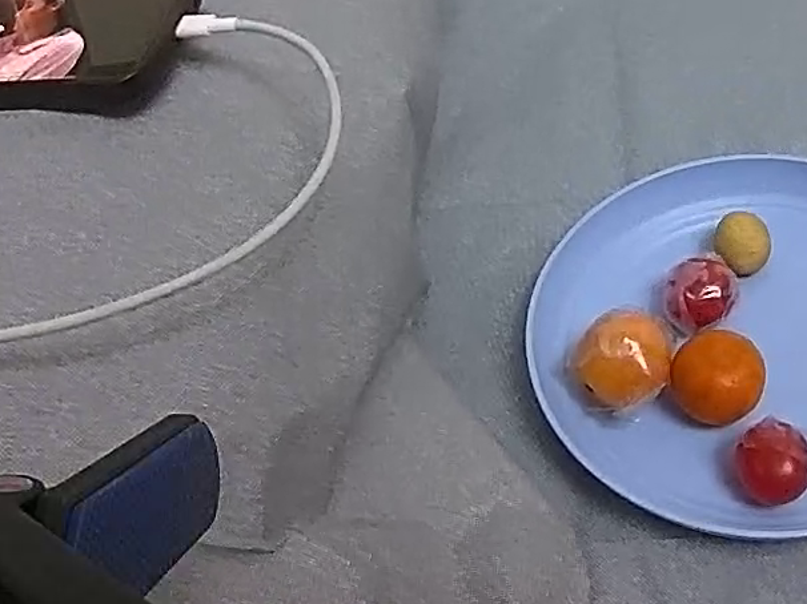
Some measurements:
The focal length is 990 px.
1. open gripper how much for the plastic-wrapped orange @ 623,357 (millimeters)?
Approx. 40 millimeters.
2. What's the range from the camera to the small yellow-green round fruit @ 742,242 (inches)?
Approx. 17.1 inches.
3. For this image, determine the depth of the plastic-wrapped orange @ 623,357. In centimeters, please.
Approx. 38.0 centimeters.
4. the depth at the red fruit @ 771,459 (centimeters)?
Approx. 35.0 centimeters.
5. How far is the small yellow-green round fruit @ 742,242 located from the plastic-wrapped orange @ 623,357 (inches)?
Approx. 3.5 inches.
